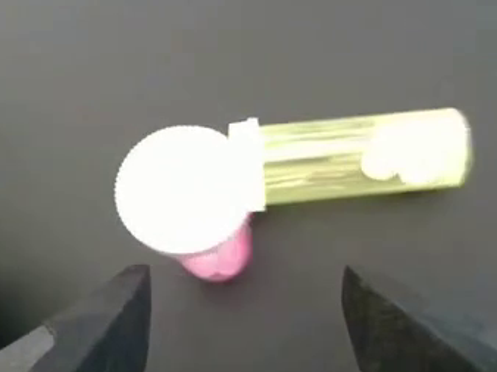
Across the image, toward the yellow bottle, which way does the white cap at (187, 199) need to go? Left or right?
right
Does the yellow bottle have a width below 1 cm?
no
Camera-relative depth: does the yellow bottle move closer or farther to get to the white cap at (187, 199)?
closer
